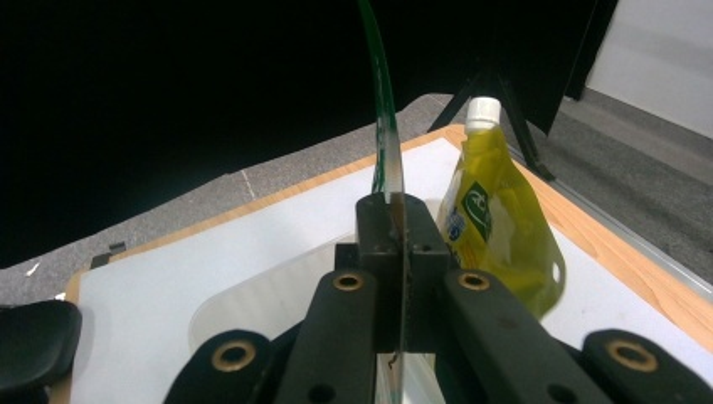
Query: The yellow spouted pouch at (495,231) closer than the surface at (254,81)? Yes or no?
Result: yes
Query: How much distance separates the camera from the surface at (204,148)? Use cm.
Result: about 123.0 centimetres
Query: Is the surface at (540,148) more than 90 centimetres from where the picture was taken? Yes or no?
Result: yes
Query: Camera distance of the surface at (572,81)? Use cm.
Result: about 167.0 centimetres
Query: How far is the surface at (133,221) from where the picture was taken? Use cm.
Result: about 141.3 centimetres
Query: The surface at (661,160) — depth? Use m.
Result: about 1.379 metres
